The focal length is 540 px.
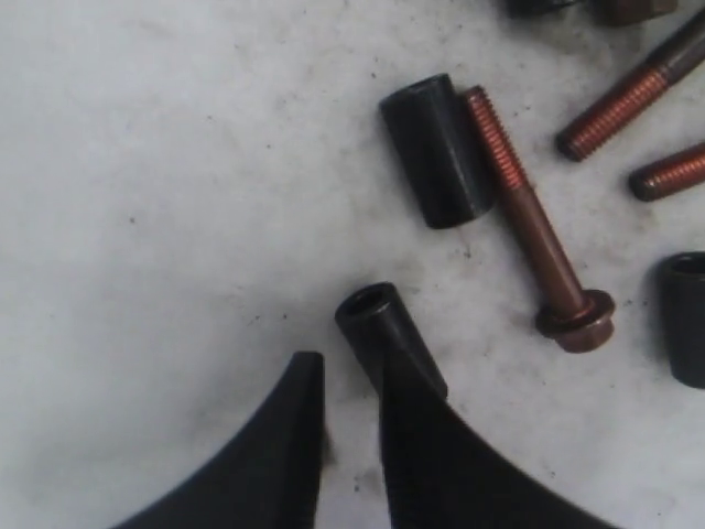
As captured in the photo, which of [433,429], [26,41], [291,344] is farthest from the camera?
[291,344]

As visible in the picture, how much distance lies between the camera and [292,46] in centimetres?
13.0

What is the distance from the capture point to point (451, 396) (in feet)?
0.527

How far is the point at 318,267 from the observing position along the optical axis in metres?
0.146

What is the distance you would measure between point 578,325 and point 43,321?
0.139m

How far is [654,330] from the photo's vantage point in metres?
0.162

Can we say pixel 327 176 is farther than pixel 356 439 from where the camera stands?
No

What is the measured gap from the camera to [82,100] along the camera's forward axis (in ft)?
0.421

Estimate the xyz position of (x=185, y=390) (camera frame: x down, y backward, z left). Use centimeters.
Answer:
(4.2, -15.1, 4.6)

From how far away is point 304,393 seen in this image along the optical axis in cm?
9.5

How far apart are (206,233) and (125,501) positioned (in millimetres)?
84

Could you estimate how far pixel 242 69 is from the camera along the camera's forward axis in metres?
0.130

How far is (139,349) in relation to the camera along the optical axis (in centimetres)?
14.6

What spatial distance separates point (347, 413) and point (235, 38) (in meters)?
0.106

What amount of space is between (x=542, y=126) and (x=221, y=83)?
8.2 centimetres

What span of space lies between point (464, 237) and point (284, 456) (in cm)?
8.8

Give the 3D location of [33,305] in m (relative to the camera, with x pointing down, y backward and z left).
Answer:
(0.017, -0.140, 0.082)

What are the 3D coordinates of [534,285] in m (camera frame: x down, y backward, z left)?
(0.013, -0.154, -0.052)

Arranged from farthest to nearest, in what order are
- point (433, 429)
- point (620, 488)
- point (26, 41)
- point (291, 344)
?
point (620, 488)
point (291, 344)
point (26, 41)
point (433, 429)

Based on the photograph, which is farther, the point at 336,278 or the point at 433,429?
the point at 336,278

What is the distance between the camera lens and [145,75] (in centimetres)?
12.8

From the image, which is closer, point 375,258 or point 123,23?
point 123,23

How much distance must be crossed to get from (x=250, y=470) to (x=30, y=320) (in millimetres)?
98
